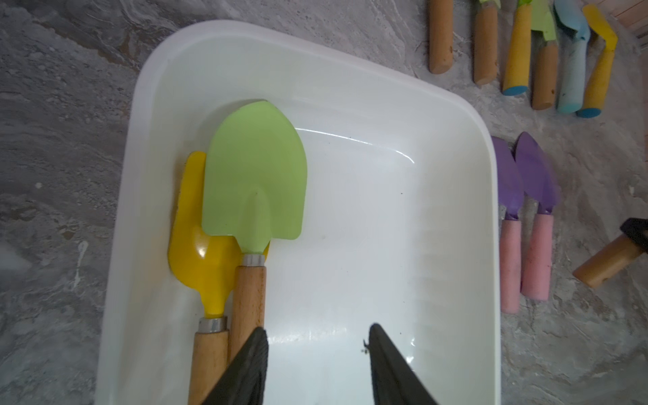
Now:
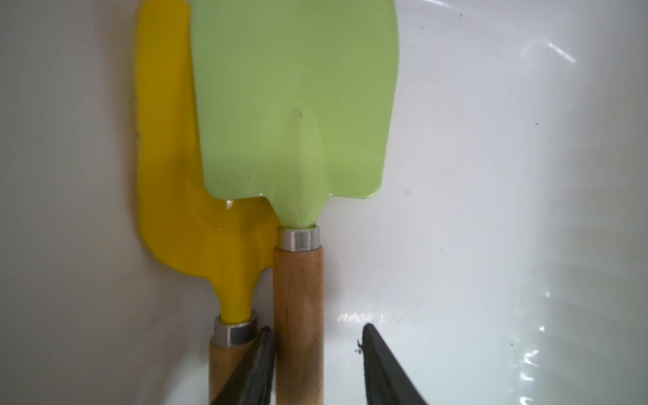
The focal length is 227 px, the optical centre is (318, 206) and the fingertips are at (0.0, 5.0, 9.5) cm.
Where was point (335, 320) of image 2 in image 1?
[276, 317]
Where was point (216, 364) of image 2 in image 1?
[198, 345]
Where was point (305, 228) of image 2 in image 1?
[256, 253]
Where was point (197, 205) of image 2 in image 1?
[198, 245]
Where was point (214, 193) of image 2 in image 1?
[206, 231]
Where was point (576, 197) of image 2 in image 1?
[425, 236]
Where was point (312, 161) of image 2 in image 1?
[262, 218]
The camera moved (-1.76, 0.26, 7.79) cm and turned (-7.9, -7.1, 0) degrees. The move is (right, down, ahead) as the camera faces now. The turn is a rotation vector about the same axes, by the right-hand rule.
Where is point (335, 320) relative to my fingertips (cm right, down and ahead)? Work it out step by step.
Match in image 1: (276, 317)
Lens distortion: small
Corrected for the turn = (276, 317) rotated by (7.9, 7.1, 0) degrees = (306, 279)
Shift in y = 279 − 320 = -41 px
Pixels from centre = 279 − 206 = 73 px
Depth = (focal length × move down − pixels from centre × move ahead) / shift = (227 × 0.26 − 73 × 7.79) / (-41) = (59.02 − 568.67) / (-41) = -509.65 / (-41) = 12.4 cm
Right of the camera ≈ 1.0 cm
Down from the camera ≈ 5.8 cm
From the fingertips = (right, down, depth) − fingertips = (1.0, 5.8, 12.4) − (0.0, 5.0, 9.5) = (1.0, 0.8, 2.9) cm
Between the fingers? no
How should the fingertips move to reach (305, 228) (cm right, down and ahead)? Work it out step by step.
Match in image 1: (256, 253)
Lens distortion: small
Corrected for the turn = (256, 253) rotated by (7.9, 7.1, 0) degrees = (286, 220)
Shift in x = 286 − 305 = -19 px
Pixels from centre = 286 − 318 = -32 px
Depth = (focal length × move right − pixels from centre × move ahead) / shift = (227 × (-1.76) − (-32) × 7.79) / (-19) = (-399.52 − (-249.28)) / (-19) = -150.24 / (-19) = 7.9 cm
Right of the camera = (x − centre x) × depth / focal length = (305 − 318) × 7.9 / 227 = -0.5 cm
Down from the camera = (y − centre y) × depth / focal length = (228 − 206) × 7.9 / 227 = 0.8 cm
From the fingertips = (right, down, depth) − fingertips = (-0.5, 0.8, 7.9) − (0.0, 5.0, 9.5) = (-0.5, -4.2, -1.6) cm
Between the fingers? no
